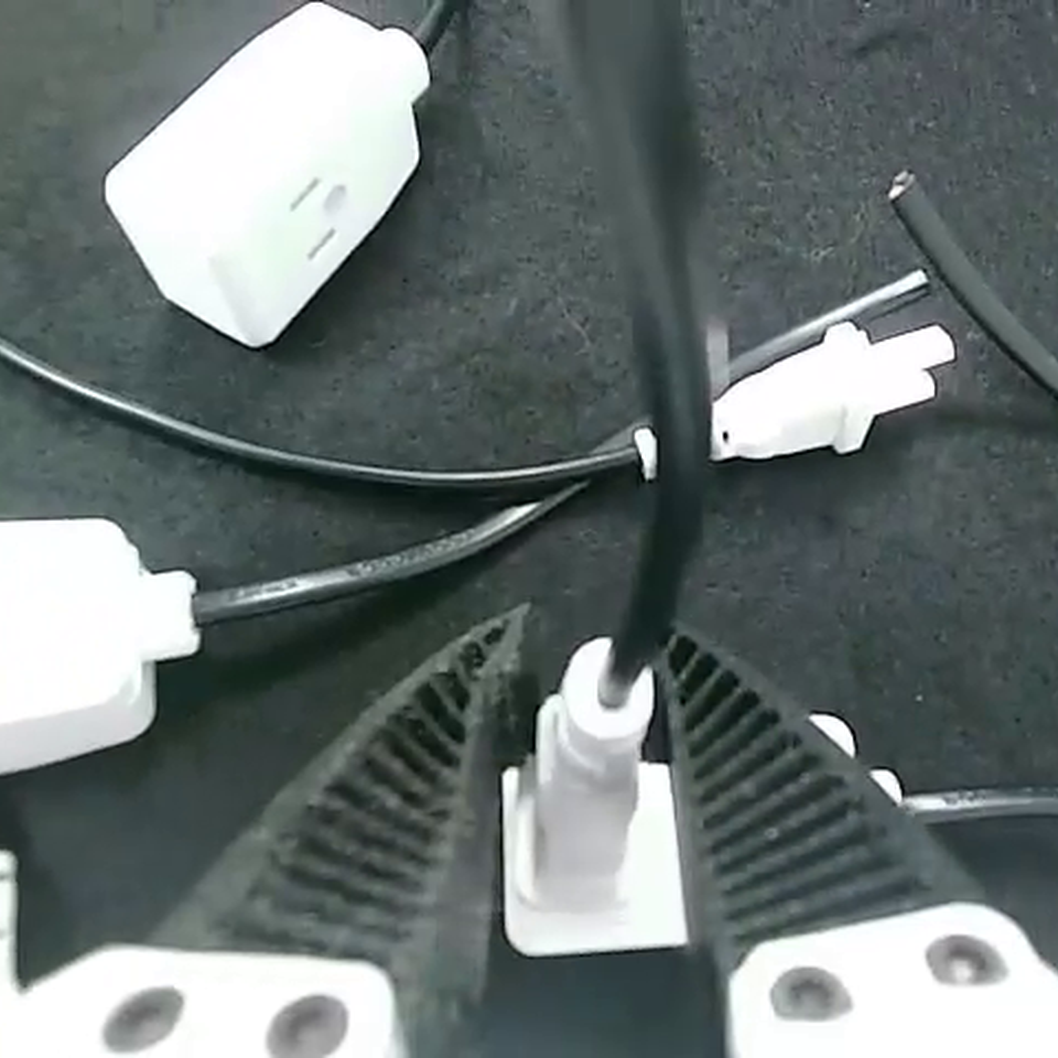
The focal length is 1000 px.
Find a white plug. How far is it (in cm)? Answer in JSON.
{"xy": [591, 847], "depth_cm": 12.2}
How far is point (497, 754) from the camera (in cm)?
10.8
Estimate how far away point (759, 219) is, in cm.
18.4
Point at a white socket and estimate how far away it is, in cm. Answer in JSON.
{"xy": [274, 166], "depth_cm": 14.4}
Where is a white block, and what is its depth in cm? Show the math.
Location: (40, 640)
Endpoints: (81, 519), (81, 752)
Span in the image = 752 - 519 = 233 px
Real span ≈ 3.1 cm
Depth = focal length × real span / span in the image = 1000 × 3.1 / 233 = 13.3 cm
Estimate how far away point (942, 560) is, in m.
0.168
